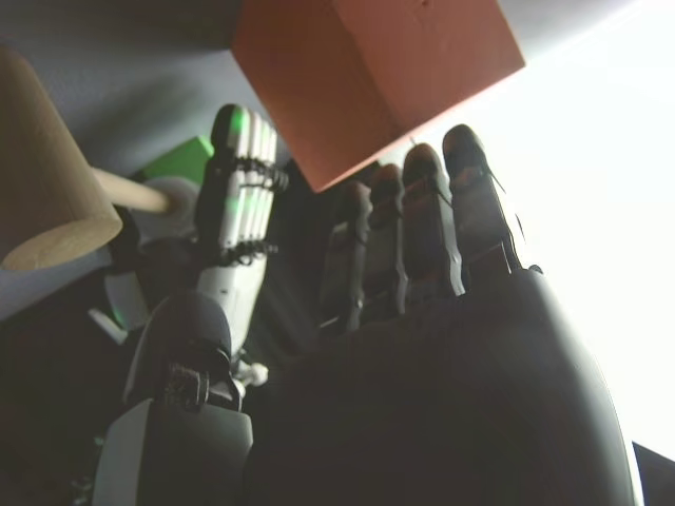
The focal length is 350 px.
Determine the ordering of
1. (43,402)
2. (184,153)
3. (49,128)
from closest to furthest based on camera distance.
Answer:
(49,128)
(184,153)
(43,402)

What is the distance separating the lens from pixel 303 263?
36.41 inches

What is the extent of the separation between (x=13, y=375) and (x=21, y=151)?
0.754m

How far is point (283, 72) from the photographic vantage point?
189 millimetres

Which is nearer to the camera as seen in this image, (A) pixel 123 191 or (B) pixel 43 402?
(A) pixel 123 191

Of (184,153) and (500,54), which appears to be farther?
(184,153)

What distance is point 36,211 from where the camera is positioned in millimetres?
114

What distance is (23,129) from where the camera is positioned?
11.7 cm

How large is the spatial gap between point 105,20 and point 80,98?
0.056 metres

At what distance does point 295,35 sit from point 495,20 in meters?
0.110

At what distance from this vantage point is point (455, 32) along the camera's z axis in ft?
0.561

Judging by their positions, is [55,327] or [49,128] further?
[55,327]

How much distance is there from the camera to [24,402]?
0.620 metres

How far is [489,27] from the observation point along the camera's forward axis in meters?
0.185

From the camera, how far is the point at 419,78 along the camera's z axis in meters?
0.158

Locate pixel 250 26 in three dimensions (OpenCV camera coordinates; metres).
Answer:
(-0.061, -0.133, 0.189)

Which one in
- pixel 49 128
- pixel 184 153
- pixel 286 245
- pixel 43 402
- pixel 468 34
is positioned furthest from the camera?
pixel 286 245

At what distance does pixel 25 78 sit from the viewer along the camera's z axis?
0.124m

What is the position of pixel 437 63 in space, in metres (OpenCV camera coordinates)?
(0.036, -0.097, 0.164)

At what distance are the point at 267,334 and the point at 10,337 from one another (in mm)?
488

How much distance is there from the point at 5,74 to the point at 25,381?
754 mm

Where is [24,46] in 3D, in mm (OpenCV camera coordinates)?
(-129, -85, 127)

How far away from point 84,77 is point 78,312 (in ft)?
2.199
